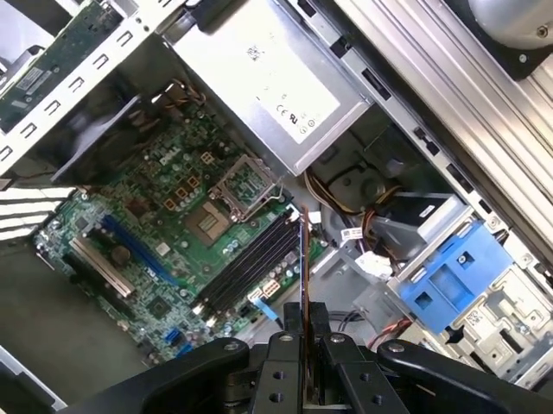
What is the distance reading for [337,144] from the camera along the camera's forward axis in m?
0.40

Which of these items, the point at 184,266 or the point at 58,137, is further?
the point at 184,266

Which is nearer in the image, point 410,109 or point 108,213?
point 410,109

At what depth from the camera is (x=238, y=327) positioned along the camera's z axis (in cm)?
40.2

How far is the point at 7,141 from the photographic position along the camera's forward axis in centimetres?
22.4

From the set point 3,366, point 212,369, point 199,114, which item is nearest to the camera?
point 212,369

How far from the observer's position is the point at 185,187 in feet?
1.27

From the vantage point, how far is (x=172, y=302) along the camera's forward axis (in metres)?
0.39

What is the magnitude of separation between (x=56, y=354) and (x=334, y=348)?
0.30 metres

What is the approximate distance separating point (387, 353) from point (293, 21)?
22.8 cm

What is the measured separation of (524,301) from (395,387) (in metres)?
0.23

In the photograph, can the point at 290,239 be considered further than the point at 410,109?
Yes

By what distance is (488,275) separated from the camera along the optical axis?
0.25m

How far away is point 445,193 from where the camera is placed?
271 millimetres

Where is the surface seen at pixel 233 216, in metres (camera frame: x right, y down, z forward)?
(-0.049, 0.007, 0.390)

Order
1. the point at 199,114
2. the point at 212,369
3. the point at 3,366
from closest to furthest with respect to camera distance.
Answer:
the point at 212,369
the point at 3,366
the point at 199,114

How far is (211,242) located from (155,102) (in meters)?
0.16

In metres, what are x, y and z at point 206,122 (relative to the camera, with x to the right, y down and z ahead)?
(-0.080, -0.099, 0.383)

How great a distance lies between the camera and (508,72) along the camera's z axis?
40.6cm

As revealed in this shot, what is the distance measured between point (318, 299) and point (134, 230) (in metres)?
0.23

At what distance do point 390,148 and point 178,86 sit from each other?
22.5 centimetres

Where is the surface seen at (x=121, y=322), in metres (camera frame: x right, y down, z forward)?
(-0.178, 0.128, 0.388)

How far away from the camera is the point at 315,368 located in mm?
123
